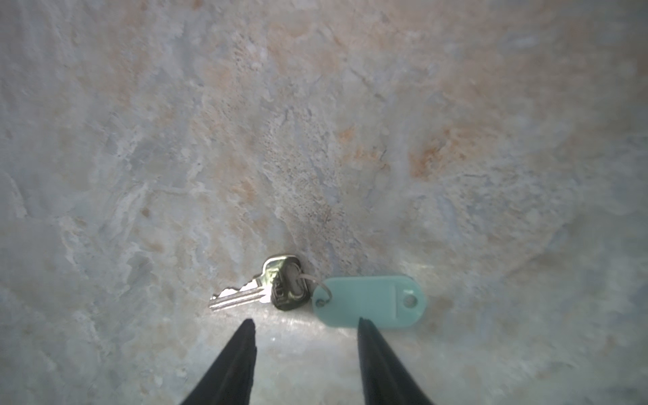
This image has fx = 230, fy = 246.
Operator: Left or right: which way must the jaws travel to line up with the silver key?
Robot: left
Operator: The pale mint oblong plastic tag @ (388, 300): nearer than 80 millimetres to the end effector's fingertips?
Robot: Yes
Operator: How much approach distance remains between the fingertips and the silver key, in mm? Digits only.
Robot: 19
